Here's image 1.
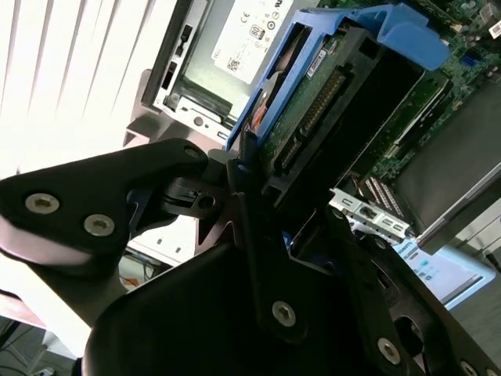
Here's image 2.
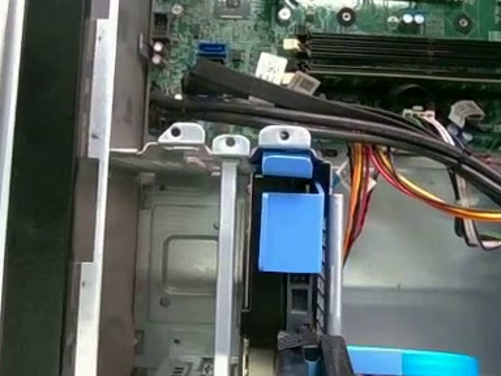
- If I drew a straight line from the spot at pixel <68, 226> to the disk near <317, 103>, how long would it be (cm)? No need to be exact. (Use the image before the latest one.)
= 8
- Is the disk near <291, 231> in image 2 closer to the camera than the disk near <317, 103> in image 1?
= No
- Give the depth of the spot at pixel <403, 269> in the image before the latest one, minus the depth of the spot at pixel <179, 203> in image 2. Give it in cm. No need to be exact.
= -21
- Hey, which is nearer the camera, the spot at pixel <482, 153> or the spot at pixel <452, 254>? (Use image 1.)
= spot at pixel <482, 153>
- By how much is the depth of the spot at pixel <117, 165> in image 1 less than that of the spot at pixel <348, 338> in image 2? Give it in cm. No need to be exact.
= 23
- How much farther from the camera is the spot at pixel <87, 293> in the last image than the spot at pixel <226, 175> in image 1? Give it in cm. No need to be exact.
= 4
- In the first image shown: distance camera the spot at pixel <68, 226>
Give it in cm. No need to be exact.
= 7
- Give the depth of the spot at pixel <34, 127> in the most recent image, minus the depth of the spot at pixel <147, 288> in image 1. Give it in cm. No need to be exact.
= 9
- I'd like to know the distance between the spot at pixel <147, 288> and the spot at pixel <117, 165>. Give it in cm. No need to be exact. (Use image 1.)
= 4
